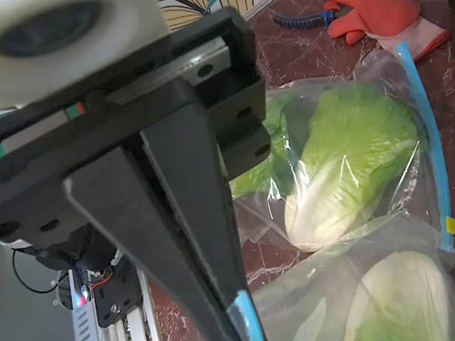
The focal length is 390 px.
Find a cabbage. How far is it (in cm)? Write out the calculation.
Location: (362, 142)
Endpoints: (302, 153), (384, 186)
Span in pixels = √((384 − 302)² + (186 − 153)²) = 88 px
Physical span ≈ 9.0 cm
Depth = focal length × physical span / span in pixels = 390 × 9.0 / 88 = 39.9 cm
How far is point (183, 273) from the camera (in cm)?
10.7
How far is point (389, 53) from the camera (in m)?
0.517
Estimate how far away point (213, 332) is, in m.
0.106
